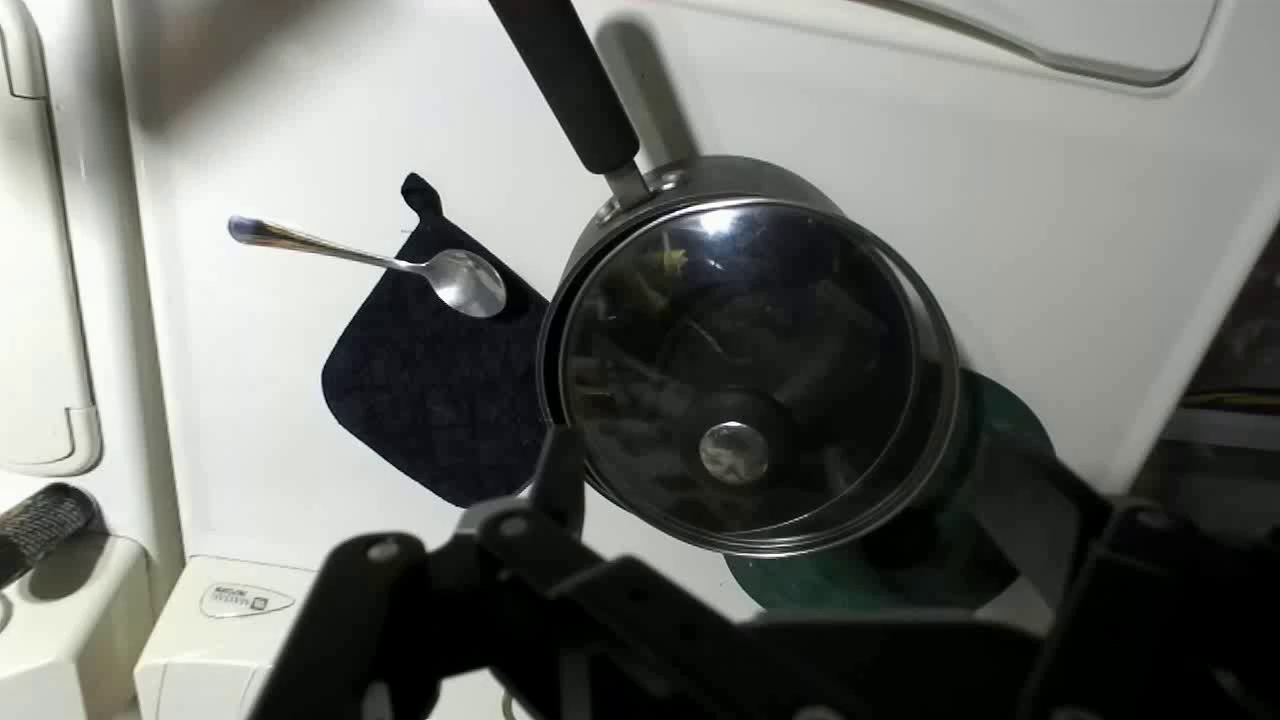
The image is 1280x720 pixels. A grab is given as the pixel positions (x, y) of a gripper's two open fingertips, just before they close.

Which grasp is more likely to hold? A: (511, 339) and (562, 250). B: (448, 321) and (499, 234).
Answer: B

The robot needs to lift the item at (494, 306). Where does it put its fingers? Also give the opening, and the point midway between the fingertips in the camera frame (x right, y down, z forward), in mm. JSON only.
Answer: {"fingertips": [[451, 314], [492, 239]], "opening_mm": 56, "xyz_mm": [-104, -53, 442]}

